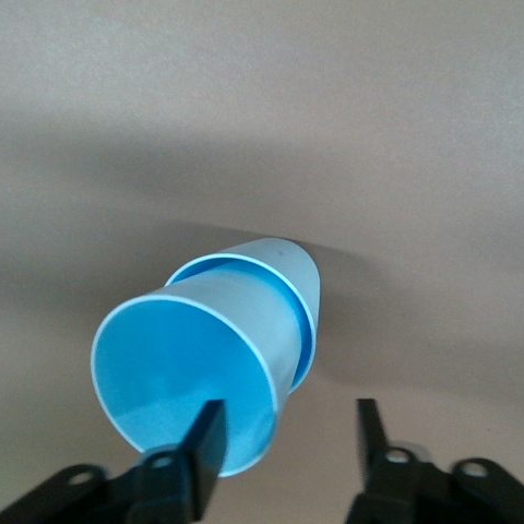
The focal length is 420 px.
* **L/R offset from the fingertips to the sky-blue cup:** left: 0.047 m
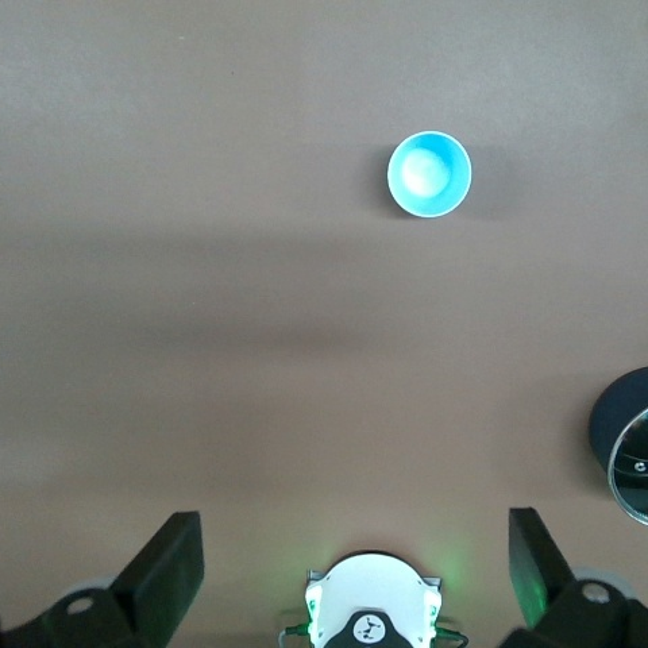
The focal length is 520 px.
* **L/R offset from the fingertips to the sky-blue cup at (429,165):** right: 0.053 m
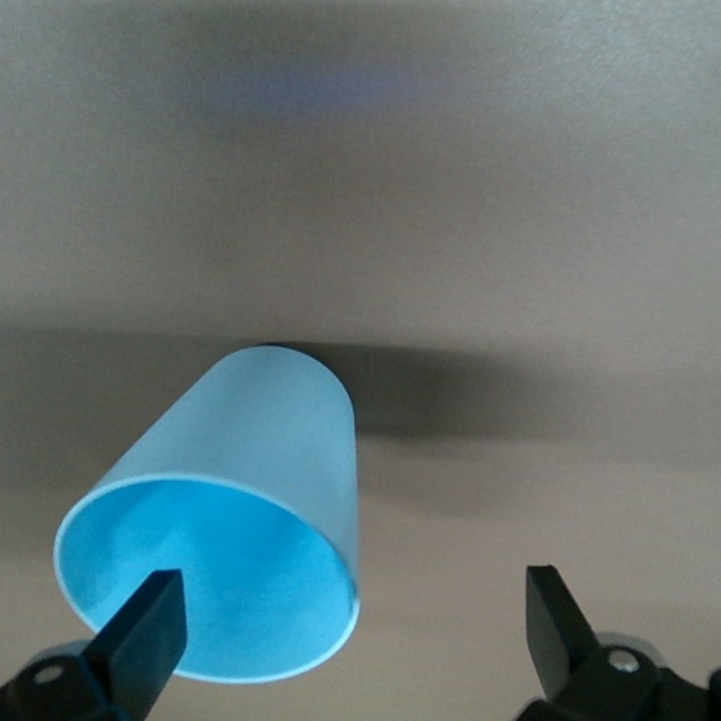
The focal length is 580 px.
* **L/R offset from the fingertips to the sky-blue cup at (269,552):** left: 0.031 m
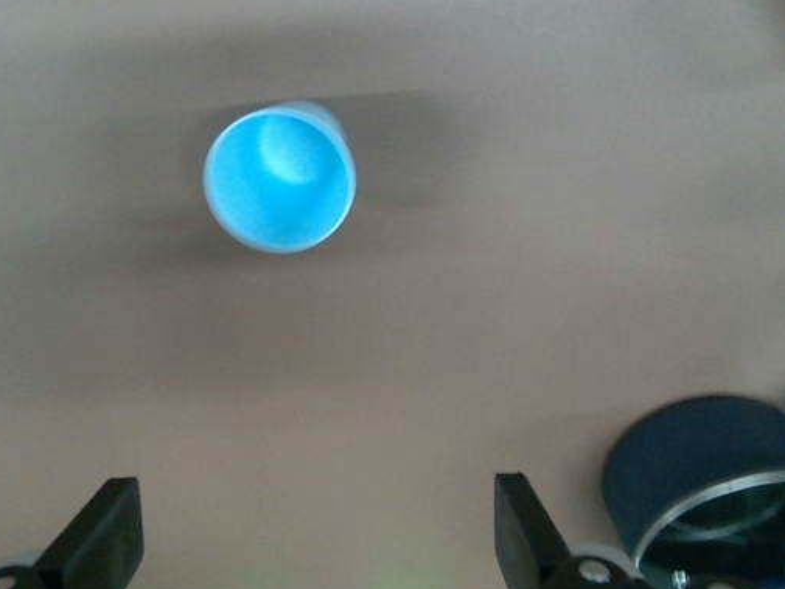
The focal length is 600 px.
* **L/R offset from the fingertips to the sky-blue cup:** left: 0.039 m
